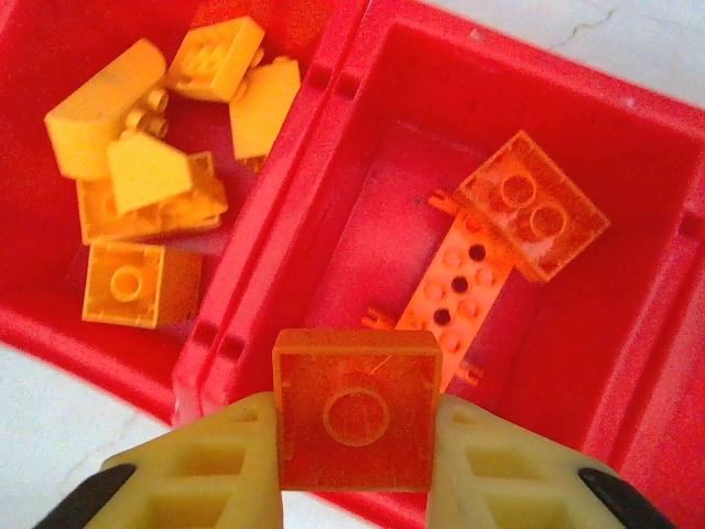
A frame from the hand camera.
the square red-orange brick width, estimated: 0.03 m
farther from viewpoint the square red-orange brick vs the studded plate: The studded plate
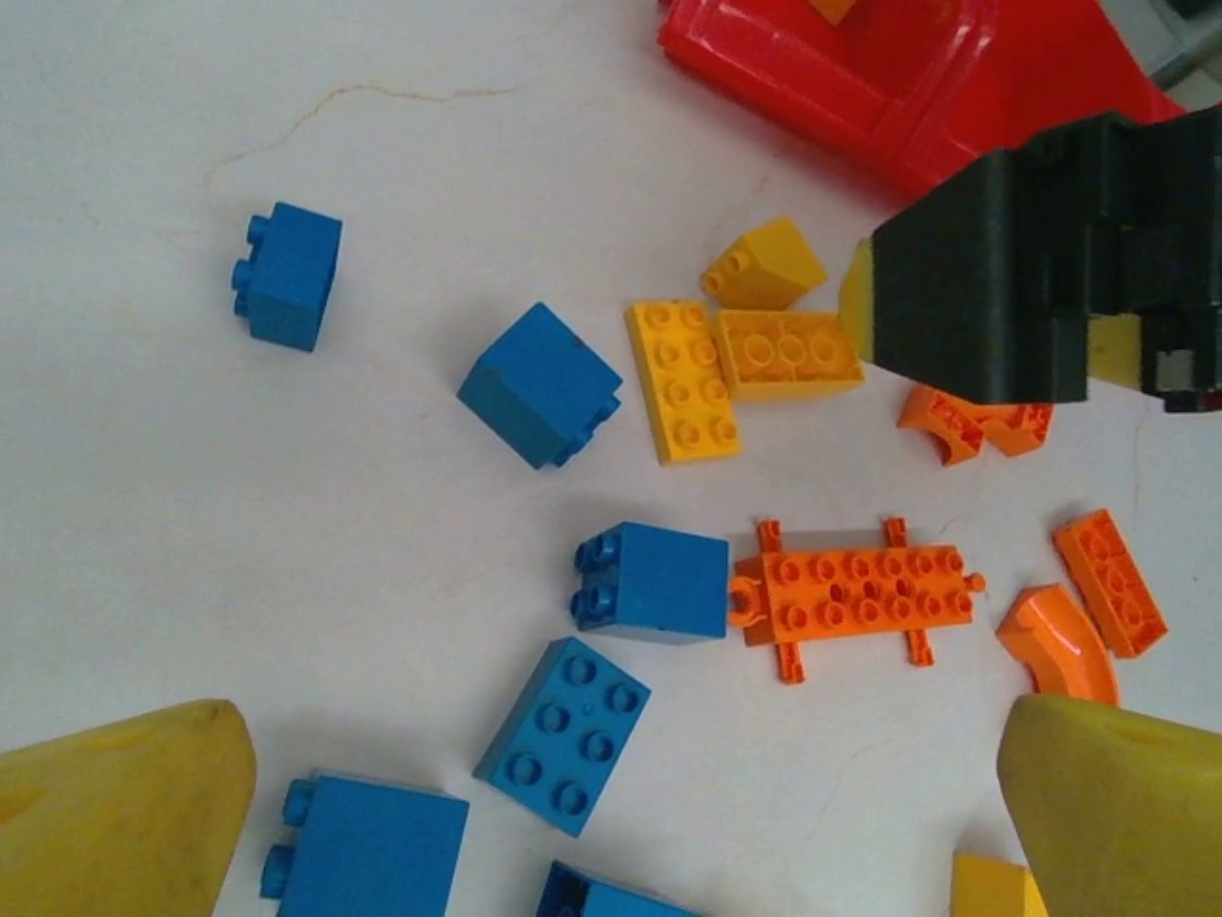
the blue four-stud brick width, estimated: 0.03 m
